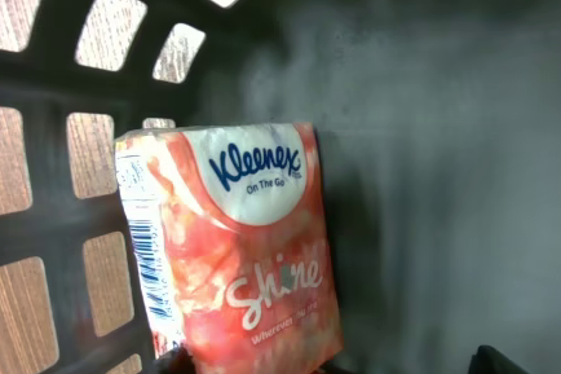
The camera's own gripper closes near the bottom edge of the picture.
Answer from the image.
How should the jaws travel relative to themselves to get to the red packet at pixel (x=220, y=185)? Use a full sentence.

Your fingertips get to the red packet at pixel (x=220, y=185) if you move the hand 2.6 cm to the left, 3.6 cm up and 2.1 cm forward.

